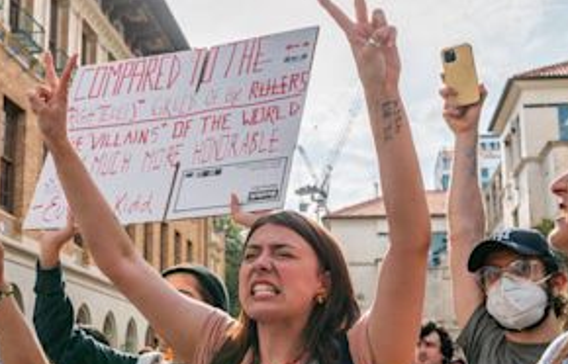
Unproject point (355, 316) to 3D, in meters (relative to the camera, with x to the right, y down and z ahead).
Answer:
(0.20, 0.39, 2.69)

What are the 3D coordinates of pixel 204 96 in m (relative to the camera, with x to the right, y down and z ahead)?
(-0.39, -0.42, 4.53)

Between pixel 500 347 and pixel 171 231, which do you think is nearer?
pixel 500 347

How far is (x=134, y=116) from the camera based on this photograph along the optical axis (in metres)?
4.68

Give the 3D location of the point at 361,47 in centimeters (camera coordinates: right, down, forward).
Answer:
(20, -36, 250)

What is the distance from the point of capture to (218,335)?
2.76 m

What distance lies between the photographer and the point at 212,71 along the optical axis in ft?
14.8

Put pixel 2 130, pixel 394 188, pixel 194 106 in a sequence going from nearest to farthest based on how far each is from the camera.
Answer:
pixel 394 188 → pixel 194 106 → pixel 2 130

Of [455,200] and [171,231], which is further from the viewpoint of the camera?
[171,231]

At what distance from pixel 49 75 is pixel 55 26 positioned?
1883 centimetres

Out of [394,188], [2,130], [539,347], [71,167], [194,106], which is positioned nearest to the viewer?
[394,188]

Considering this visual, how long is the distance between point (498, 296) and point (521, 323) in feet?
0.42

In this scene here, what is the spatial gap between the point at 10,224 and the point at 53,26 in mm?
5718

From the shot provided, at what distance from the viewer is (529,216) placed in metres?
43.8

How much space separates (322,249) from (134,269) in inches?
24.1

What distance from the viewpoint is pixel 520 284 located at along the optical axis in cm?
359

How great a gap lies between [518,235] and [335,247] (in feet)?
4.08

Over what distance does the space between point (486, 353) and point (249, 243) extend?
1.27 metres

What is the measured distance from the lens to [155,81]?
4.67m

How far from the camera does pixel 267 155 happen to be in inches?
165

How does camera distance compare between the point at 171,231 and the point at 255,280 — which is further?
the point at 171,231

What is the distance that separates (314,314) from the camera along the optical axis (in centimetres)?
264

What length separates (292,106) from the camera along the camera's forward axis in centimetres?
425
